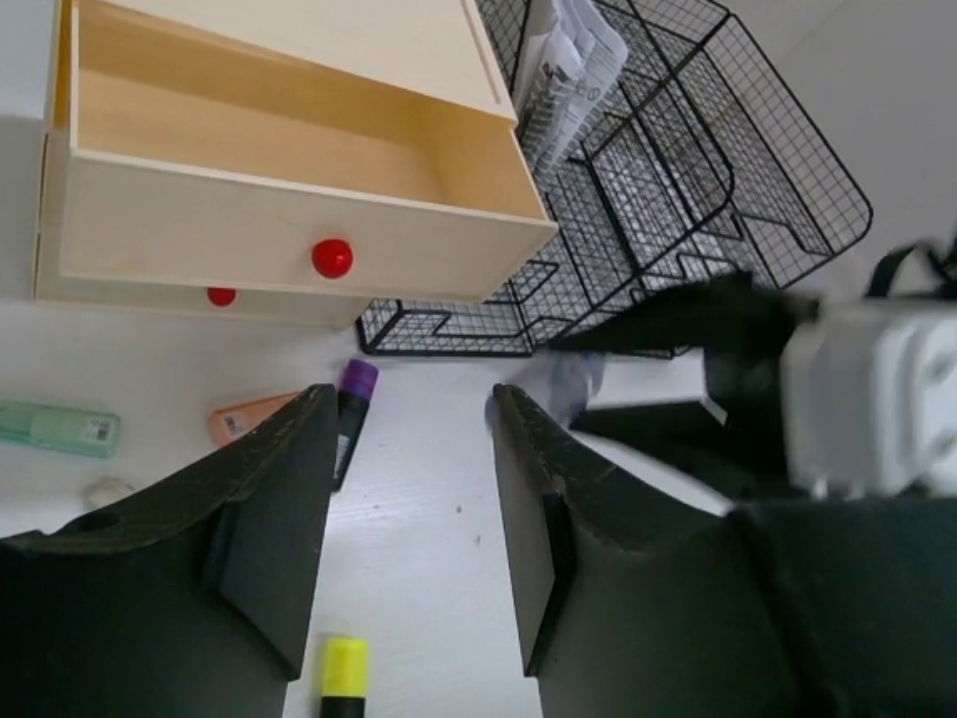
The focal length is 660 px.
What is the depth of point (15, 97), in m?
0.494
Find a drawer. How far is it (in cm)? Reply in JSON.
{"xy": [218, 156], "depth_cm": 34.2}
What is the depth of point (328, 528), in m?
0.449
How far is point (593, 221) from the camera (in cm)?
81.3
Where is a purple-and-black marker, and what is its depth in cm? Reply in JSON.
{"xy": [358, 379], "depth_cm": 50.4}
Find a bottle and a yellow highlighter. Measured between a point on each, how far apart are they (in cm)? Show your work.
Bottle: pixel (61, 429), depth ≈ 38.3 cm
Yellow highlighter: pixel (343, 688), depth ≈ 38.7 cm
Difference across the image ≈ 22.7 cm
Depth difference = 38.7 − 38.3 = 0.4 cm
Distance = √(difference across the image² + depth difference²) = √(22.7² + 0.4²) = 22.7 cm
